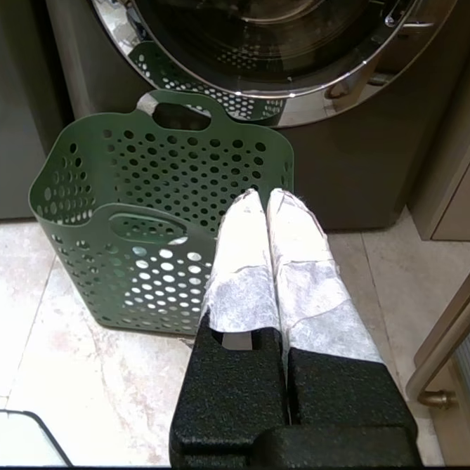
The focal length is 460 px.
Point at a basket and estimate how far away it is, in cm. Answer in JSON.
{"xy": [139, 182], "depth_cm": 86.5}
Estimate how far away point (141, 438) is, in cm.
70.5
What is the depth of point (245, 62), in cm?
70.3
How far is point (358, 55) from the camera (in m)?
0.687
